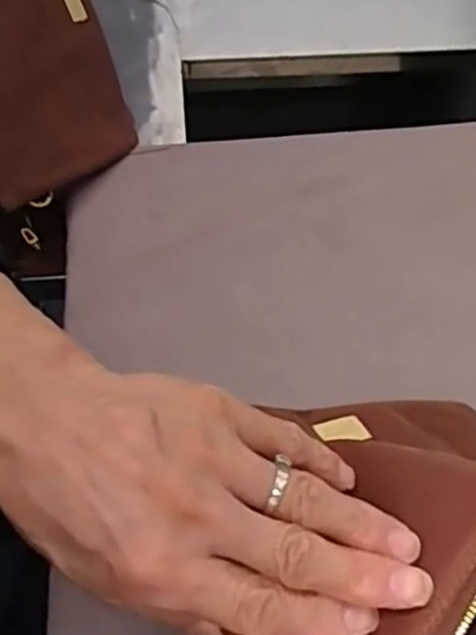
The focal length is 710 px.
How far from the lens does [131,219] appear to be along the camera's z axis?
53.6 cm

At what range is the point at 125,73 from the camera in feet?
2.150

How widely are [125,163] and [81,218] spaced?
0.207 feet

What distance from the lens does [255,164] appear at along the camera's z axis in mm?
570

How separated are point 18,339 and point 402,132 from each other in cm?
40.5

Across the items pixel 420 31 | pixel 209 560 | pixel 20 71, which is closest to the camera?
pixel 209 560

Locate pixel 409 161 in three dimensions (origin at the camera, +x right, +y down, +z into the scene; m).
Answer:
(0.136, -0.123, 0.554)

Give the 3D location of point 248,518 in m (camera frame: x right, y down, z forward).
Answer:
(0.004, 0.069, 0.249)

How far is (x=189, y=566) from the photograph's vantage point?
237mm

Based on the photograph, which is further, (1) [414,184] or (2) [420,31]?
(2) [420,31]

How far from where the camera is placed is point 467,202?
0.523 metres

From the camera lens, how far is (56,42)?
0.529m

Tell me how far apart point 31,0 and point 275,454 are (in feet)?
1.329

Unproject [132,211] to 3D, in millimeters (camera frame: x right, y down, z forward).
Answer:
(-79, -81, 539)

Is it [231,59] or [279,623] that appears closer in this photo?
[279,623]

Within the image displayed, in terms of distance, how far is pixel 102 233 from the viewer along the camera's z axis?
1.737ft

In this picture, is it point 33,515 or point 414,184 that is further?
point 414,184

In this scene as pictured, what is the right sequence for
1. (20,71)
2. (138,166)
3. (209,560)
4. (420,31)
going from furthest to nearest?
1. (420,31)
2. (138,166)
3. (20,71)
4. (209,560)

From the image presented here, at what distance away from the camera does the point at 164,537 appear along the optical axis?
0.766ft

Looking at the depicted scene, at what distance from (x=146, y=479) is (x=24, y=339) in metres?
0.087

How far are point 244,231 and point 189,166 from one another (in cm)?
8.6

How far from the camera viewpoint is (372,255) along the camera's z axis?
517 mm

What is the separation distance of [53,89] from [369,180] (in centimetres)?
24.9
